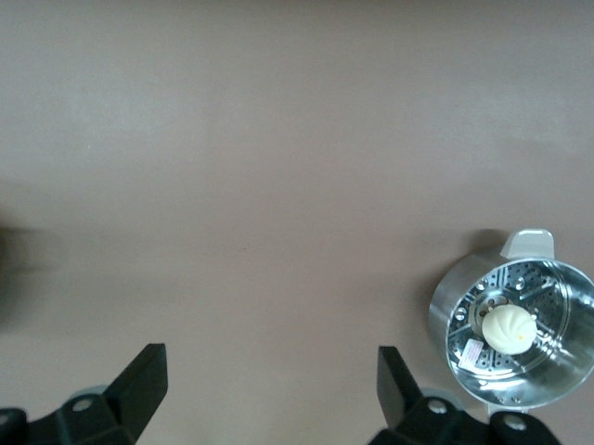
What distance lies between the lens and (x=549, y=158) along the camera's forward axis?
1.825 ft

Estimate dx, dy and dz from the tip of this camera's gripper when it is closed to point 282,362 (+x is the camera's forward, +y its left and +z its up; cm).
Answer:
(45.3, 1.8, -18.0)

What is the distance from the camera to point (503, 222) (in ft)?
1.885

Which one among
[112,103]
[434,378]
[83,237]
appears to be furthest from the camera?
[434,378]

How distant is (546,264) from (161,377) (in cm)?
60.6

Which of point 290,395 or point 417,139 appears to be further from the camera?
point 290,395

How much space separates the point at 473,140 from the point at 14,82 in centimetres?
69.7

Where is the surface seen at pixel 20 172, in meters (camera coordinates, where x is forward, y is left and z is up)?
(0.553, 0.433, 0.080)

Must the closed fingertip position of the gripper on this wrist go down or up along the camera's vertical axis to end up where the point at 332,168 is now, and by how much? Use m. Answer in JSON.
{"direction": "up", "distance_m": 0.146}

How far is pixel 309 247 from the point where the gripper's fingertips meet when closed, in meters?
0.417

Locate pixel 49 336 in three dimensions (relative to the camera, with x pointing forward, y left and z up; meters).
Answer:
(0.604, 0.424, -0.191)

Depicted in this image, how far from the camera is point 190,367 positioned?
0.617 m

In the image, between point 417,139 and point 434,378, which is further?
point 434,378

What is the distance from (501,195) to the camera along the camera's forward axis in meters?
0.566

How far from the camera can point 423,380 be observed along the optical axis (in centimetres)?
62.6

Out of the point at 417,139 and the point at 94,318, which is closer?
the point at 417,139

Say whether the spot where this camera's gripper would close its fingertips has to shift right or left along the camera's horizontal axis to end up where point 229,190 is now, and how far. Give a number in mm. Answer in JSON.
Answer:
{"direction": "left", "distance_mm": 98}

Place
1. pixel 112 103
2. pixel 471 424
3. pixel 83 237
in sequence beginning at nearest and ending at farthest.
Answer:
pixel 471 424
pixel 112 103
pixel 83 237

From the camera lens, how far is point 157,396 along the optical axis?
0.140 metres

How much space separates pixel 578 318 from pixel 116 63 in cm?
81.5

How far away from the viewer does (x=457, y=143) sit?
0.551 m

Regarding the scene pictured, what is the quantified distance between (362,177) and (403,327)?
26.4 centimetres

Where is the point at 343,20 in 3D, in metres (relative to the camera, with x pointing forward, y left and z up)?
(0.516, -0.064, 0.294)

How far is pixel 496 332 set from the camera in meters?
0.569

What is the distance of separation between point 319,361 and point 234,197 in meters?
0.315

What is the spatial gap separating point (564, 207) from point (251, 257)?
20.02 inches

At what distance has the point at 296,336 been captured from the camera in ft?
1.996
